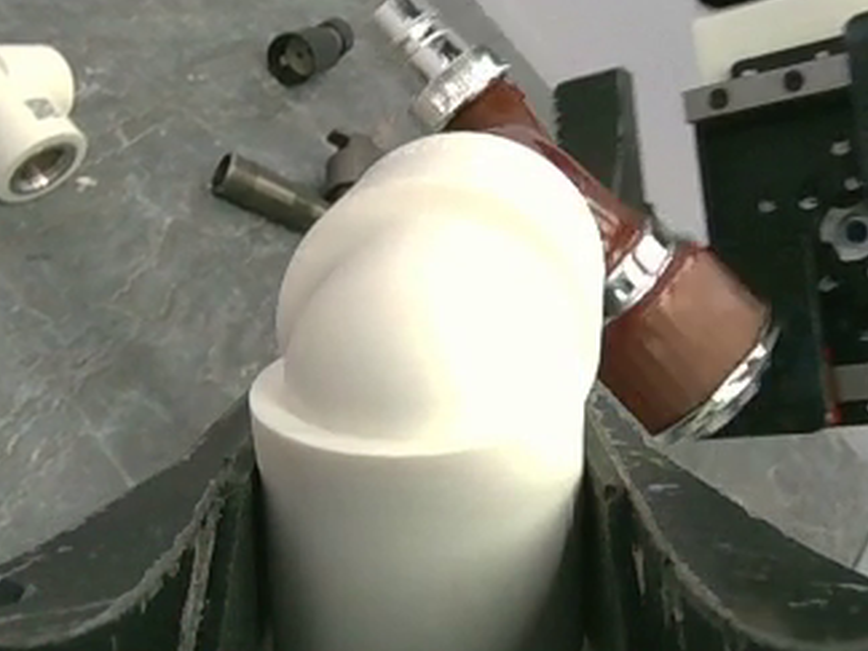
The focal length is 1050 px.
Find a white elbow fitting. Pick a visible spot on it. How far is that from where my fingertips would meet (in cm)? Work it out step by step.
Where the fingertips would meet: pixel (432, 397), depth ≈ 14.9 cm
White elbow fitting: pixel (424, 389), depth ≈ 9.7 cm
Forward = object depth - fingertip depth = 9.7 - 14.9 = -5.2 cm
Right of the fingertips ≈ 0.0 cm
Down from the fingertips ≈ -0.7 cm
Straight-line distance = √(forward² + right² + down²) = √((-5.2)² + 0.0² + (-0.7)²) = 5.2 cm
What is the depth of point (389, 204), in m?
0.113
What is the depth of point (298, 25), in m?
0.633
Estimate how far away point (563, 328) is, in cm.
10.6
